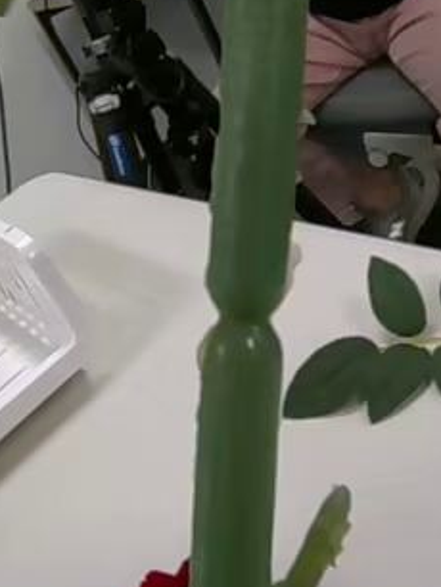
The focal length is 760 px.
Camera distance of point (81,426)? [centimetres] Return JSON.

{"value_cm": 56.5}

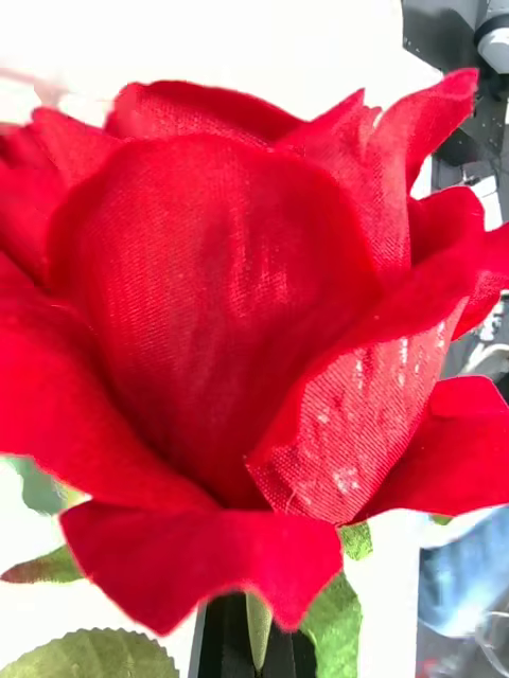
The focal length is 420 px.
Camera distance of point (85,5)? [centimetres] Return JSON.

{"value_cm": 20.1}

